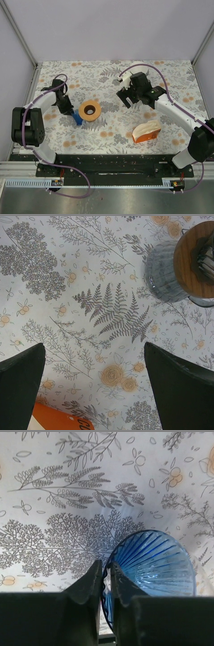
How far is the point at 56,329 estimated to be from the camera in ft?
0.975

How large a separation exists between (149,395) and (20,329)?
0.914ft

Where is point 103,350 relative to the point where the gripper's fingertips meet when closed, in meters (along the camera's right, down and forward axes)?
(0.004, 0.030, 0.175)

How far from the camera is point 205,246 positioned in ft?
0.707

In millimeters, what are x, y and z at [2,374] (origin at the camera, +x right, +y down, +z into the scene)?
(-49, 24, 78)

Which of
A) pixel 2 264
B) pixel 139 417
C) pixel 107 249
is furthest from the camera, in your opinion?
pixel 139 417

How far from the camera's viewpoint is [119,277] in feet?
1.048

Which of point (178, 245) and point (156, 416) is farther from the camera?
point (156, 416)

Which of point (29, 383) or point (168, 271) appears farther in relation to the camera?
point (168, 271)

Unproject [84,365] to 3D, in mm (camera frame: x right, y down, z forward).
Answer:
(-41, 79, 317)

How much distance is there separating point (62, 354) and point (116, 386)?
124mm

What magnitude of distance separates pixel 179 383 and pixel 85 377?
253 mm

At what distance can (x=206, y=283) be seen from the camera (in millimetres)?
238

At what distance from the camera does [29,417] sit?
109 millimetres

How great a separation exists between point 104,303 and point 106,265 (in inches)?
2.64

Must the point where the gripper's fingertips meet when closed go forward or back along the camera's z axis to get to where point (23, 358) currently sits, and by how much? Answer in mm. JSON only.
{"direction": "back", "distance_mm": 47}

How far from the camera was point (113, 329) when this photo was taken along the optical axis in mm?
325

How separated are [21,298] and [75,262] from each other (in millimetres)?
108

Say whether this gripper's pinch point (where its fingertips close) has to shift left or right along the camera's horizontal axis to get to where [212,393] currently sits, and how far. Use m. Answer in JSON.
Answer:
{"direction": "right", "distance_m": 0.049}

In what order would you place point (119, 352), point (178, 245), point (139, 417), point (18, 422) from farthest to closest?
point (139, 417) > point (119, 352) > point (178, 245) > point (18, 422)

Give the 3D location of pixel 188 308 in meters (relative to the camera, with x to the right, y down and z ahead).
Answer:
(0.164, -0.028, 0.365)

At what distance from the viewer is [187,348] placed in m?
0.373

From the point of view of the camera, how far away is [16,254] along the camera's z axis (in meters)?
0.270

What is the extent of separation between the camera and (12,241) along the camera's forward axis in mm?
266

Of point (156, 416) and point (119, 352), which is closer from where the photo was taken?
point (119, 352)

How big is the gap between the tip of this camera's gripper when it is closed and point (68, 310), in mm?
167

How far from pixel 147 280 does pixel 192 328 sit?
146 mm
